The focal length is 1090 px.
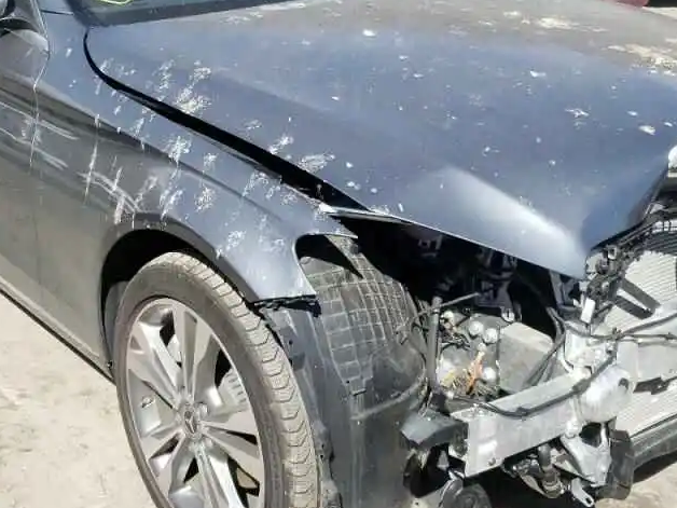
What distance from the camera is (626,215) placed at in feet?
7.93

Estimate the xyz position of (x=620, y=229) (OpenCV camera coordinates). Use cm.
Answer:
(61, -6, 239)

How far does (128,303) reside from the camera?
2.94 meters

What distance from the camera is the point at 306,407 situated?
2520 millimetres

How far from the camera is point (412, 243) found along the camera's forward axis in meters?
2.69

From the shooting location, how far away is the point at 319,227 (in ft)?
8.24

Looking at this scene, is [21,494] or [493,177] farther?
[21,494]

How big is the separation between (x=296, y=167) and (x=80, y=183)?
77 centimetres

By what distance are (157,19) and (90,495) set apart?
55.3 inches

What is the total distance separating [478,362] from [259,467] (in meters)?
0.58

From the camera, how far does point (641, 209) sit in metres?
2.44

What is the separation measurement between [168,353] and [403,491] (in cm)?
75

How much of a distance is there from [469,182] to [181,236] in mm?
736

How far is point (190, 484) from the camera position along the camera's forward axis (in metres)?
3.02

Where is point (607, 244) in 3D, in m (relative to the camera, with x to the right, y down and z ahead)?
(0.60, -0.02, 2.48)

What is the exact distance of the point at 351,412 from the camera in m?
2.48

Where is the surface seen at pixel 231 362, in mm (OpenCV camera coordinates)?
(-259, 261, 2661)

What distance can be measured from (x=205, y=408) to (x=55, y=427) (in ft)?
3.02

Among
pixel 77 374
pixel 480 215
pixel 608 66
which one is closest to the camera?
pixel 480 215

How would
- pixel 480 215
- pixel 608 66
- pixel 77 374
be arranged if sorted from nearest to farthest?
1. pixel 480 215
2. pixel 608 66
3. pixel 77 374

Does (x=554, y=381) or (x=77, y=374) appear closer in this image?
(x=554, y=381)

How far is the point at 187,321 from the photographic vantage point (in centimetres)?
278

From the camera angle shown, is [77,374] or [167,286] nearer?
[167,286]
